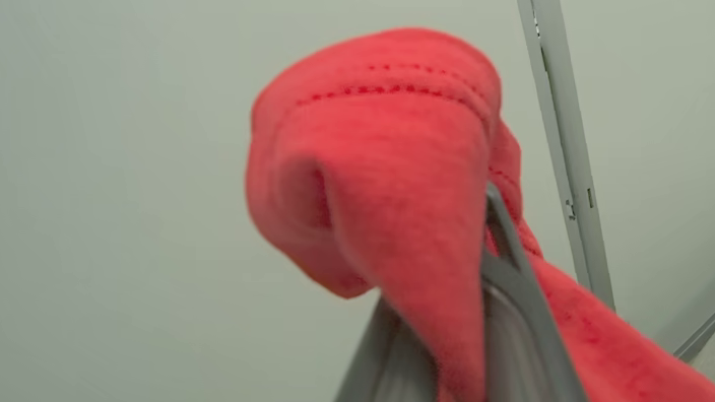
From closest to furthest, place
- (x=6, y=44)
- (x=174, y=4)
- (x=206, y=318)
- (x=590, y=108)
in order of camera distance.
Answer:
1. (x=6, y=44)
2. (x=174, y=4)
3. (x=206, y=318)
4. (x=590, y=108)

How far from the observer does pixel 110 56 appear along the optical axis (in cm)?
45.2

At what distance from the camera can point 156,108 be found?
47.5cm

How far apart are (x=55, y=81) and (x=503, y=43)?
510 mm

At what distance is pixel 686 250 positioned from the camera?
0.89 metres

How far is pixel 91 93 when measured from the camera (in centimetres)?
45.1

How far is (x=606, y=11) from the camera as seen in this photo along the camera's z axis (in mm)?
722

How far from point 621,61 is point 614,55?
1.9 cm

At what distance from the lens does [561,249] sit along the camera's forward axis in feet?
2.43

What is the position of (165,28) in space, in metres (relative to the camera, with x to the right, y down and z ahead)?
(-0.170, -0.156, 0.468)

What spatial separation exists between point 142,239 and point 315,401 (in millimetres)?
261

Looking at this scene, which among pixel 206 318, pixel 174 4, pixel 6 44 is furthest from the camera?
pixel 206 318

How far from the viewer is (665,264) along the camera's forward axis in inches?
34.00

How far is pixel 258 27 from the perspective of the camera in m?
0.50

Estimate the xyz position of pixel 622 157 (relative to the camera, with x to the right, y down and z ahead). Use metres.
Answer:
(0.452, -0.073, 0.777)

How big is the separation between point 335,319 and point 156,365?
18.2cm

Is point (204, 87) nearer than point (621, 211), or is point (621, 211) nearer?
point (204, 87)

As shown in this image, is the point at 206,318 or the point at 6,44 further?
the point at 206,318

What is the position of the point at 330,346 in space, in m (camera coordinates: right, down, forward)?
(-0.027, 0.165, 0.588)

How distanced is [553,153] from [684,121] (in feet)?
1.15

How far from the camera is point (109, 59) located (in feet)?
1.49

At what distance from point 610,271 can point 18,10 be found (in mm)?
840
